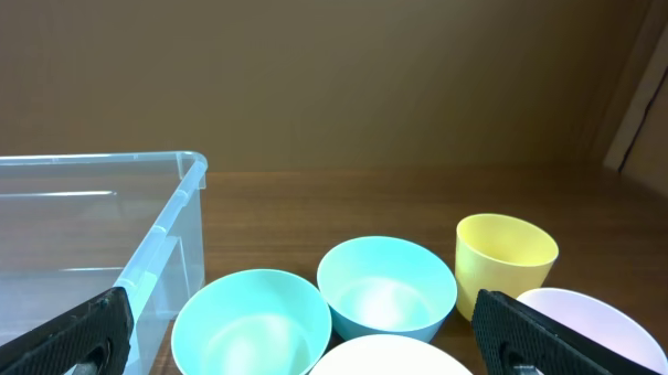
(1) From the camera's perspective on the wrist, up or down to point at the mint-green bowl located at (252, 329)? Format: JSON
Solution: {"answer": "down"}
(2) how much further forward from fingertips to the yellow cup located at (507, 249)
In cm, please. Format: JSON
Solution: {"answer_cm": 20.7}
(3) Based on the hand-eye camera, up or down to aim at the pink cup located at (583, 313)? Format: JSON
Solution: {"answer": "down"}
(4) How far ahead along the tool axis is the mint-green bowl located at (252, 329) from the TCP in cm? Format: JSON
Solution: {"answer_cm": 16.0}
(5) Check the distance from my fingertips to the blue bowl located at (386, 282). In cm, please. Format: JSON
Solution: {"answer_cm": 29.4}
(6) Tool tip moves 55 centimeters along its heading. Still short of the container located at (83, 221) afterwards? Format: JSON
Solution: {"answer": false}
